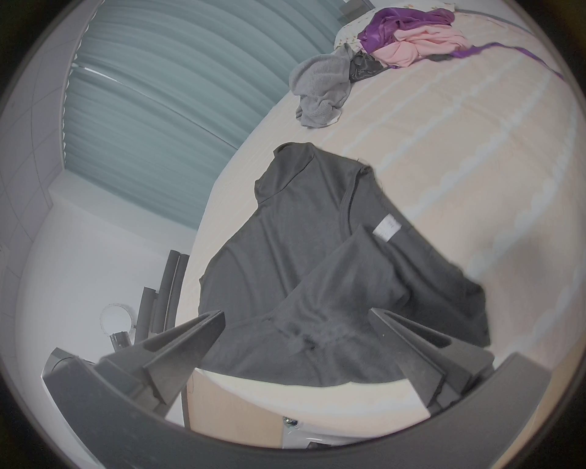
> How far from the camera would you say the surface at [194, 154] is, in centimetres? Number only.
143.5
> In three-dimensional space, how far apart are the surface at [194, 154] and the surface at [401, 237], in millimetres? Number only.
1955
